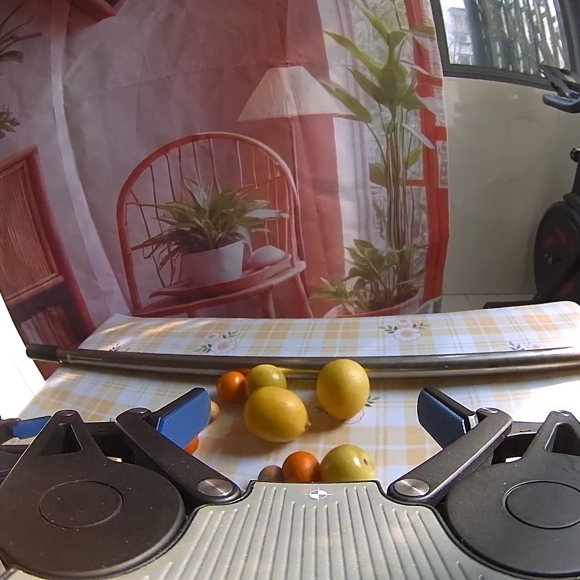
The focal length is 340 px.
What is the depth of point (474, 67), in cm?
99.9
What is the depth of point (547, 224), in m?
1.036
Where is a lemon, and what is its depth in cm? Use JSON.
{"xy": [343, 383], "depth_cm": 32.2}
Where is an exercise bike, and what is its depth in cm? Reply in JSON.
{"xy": [578, 264], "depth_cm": 84.4}
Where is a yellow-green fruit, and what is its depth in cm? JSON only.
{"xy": [345, 461], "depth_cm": 24.5}
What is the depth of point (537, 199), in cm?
113.7
